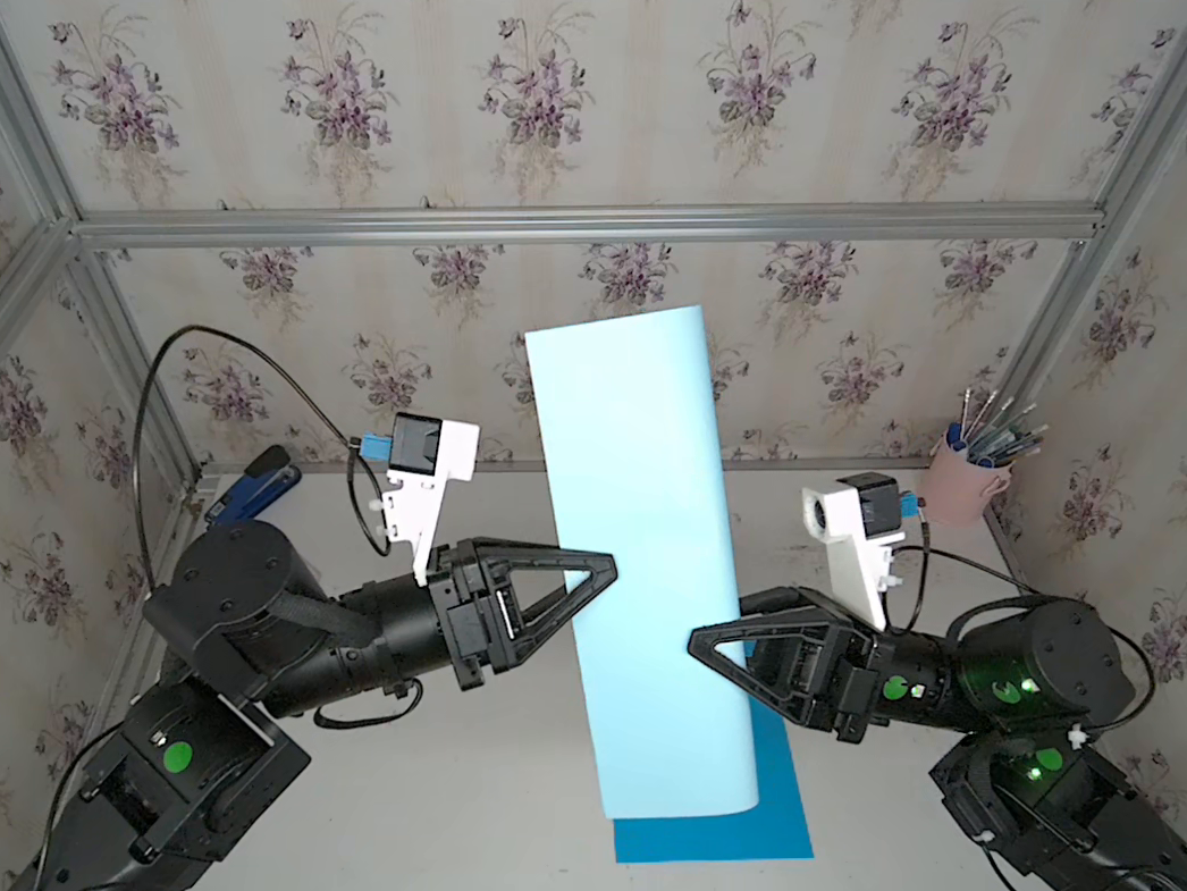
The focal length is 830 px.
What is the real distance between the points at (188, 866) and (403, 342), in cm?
82.8
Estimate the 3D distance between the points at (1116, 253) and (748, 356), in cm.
44.0
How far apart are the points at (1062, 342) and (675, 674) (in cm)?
88.8
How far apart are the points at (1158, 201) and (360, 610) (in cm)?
100.3
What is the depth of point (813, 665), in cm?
47.3
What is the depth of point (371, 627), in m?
0.441
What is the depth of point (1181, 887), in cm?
44.9
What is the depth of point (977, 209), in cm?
97.6
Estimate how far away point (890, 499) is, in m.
0.473
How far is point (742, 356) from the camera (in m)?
1.146
